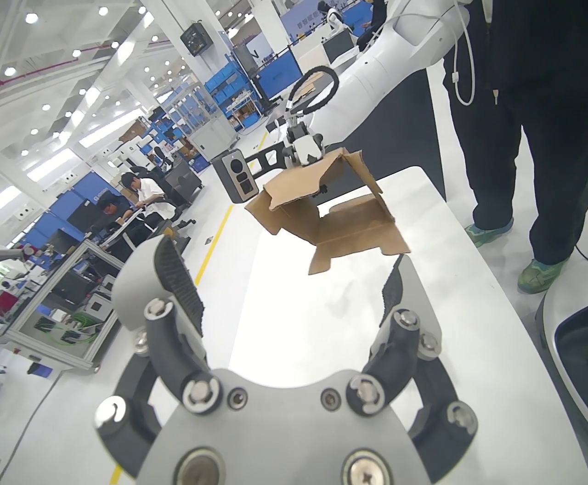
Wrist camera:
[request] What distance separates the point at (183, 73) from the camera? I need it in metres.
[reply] The depth is 5.432 metres.
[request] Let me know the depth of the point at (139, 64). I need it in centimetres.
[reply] Roughly 520.0 centimetres.
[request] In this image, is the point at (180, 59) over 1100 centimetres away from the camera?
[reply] No.
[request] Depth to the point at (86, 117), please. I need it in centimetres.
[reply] Looks like 538.1 centimetres.
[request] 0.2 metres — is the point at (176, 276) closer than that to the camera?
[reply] Yes.
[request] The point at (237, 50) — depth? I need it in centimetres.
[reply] Close to 472.4 centimetres.
